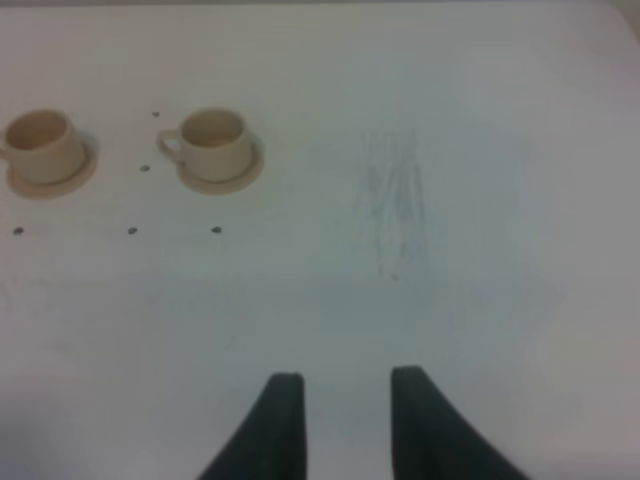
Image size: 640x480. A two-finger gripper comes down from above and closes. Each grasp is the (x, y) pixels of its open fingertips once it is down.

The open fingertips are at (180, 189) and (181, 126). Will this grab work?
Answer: Yes

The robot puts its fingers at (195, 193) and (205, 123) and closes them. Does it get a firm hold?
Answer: Yes

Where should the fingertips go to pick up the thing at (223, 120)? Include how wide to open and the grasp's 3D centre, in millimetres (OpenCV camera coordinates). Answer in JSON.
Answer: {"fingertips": [[177, 182], [259, 133]], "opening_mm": 86, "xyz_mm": [-82, -73, 505]}

